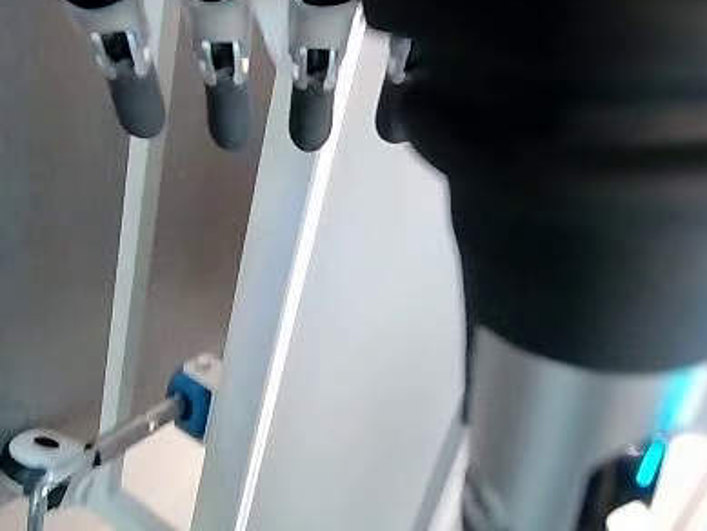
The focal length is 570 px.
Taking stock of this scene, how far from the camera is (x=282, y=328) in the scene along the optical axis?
0.362m

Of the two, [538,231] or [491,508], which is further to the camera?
[491,508]

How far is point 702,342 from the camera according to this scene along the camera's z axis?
0.233 ft

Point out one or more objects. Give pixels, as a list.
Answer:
- crank (44, 459)

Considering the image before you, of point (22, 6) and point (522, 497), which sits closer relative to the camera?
point (522, 497)

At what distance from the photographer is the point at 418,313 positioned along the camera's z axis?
32.4 centimetres

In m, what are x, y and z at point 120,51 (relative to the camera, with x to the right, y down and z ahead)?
(-0.058, -0.053, 0.143)

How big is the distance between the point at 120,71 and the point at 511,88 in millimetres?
122

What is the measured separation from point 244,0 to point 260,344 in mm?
265

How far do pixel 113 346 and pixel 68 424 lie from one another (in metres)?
0.255

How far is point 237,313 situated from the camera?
40.7 cm

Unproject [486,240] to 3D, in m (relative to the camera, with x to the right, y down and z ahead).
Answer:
(0.016, -0.003, 0.073)

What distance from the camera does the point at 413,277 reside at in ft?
1.063

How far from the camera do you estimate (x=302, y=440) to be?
0.368 metres

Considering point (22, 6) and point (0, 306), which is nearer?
point (22, 6)

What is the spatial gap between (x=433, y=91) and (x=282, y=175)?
29.9cm

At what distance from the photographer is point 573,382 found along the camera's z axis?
76mm

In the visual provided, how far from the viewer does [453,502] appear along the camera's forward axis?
12.80 inches
